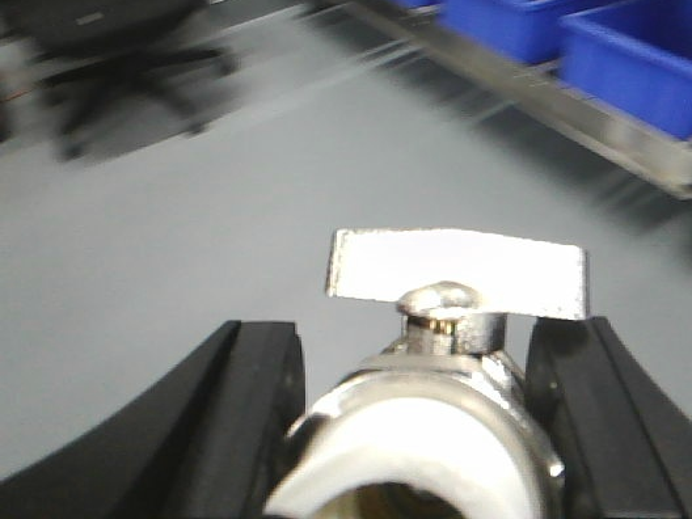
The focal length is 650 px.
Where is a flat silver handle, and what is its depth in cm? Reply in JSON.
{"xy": [452, 270], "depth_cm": 11.4}
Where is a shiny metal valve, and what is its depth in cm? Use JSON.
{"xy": [426, 413], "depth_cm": 9.3}
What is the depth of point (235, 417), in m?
0.10
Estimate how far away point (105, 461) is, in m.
0.08
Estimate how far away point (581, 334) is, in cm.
11.0
